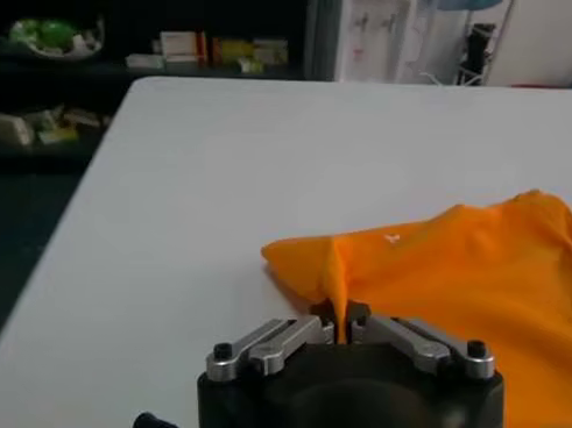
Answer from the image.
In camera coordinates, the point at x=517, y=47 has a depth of 191cm.
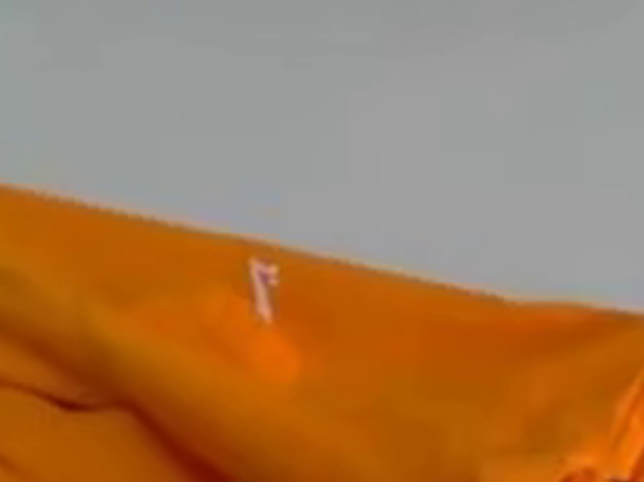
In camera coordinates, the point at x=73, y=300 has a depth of 34cm.
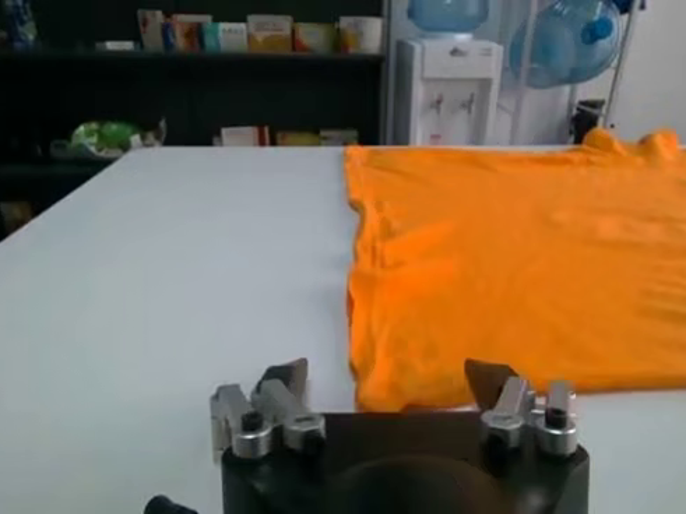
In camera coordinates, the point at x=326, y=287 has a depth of 32cm.
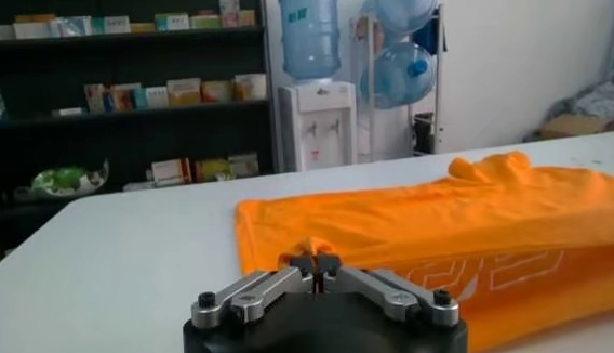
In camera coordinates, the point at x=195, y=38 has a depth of 160cm.
